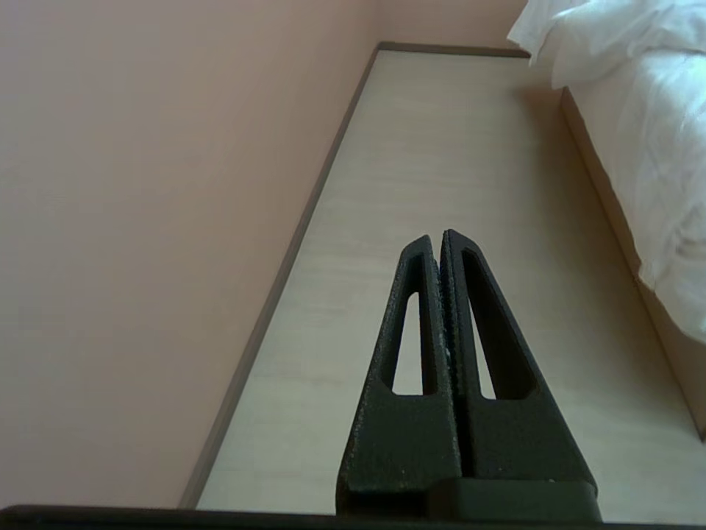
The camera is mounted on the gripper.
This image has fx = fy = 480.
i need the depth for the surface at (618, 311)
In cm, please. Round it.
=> 105 cm from the camera.
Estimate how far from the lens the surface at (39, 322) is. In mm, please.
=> 433 mm.
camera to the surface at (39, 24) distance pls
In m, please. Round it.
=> Estimated at 0.41 m.
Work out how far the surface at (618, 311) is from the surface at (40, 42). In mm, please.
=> The distance is about 1112 mm.
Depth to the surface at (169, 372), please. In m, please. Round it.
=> Depth: 0.66 m.
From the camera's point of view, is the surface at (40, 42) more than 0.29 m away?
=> yes
